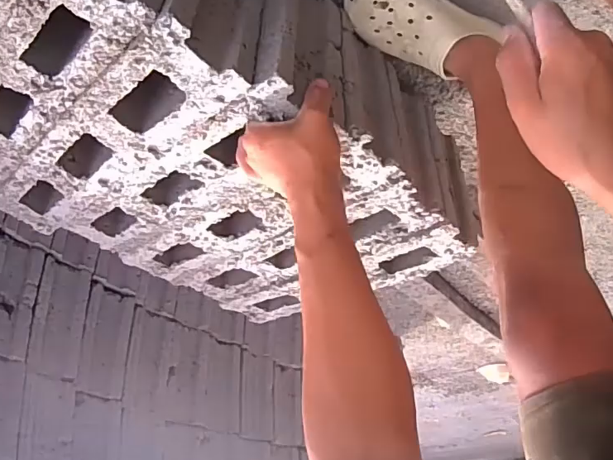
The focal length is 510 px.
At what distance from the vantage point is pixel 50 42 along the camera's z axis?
1.184 ft

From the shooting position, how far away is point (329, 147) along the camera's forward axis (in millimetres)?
410

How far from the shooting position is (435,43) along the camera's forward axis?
1.853 feet

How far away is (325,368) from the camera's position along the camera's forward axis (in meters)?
0.34

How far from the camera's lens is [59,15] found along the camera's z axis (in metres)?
0.34

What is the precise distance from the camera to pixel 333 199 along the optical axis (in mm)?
404

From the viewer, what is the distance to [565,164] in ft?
0.82

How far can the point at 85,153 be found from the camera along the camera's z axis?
0.51 m

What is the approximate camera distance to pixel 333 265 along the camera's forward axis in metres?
0.37

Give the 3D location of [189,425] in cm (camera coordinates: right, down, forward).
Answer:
(-24.4, 39.7, 96.0)
